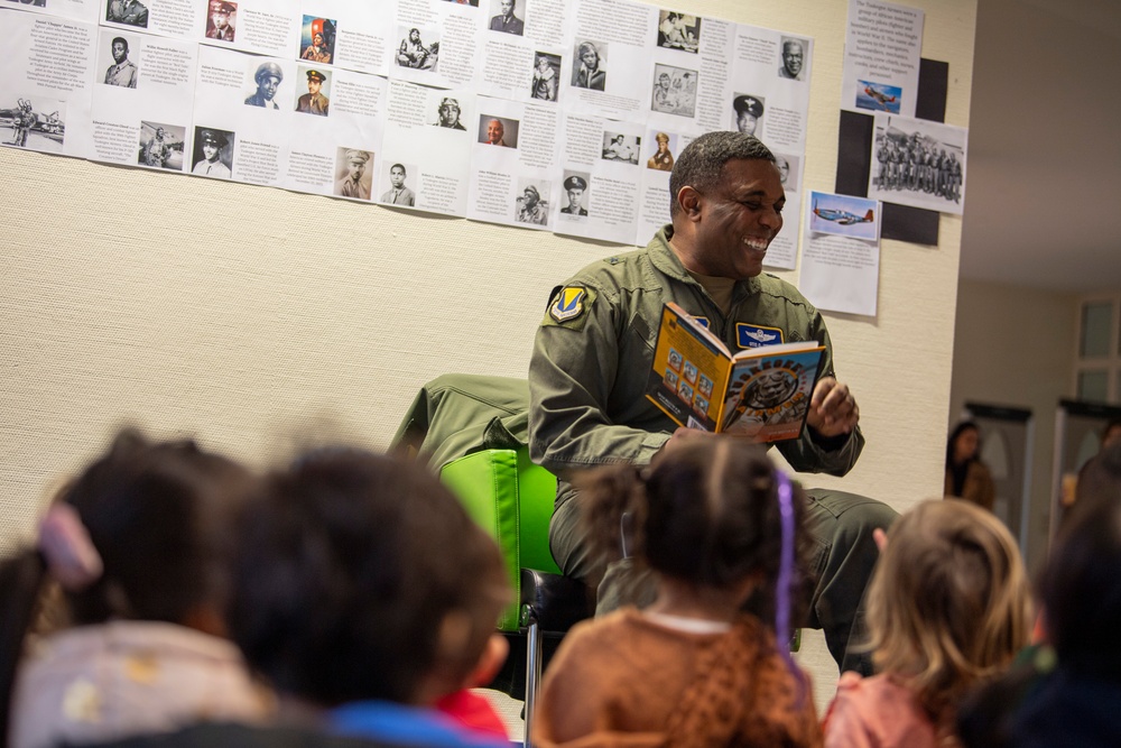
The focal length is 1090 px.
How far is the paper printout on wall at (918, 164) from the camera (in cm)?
300.2
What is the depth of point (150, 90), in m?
2.473
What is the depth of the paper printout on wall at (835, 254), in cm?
292.8
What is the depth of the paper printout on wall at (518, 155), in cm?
270.1
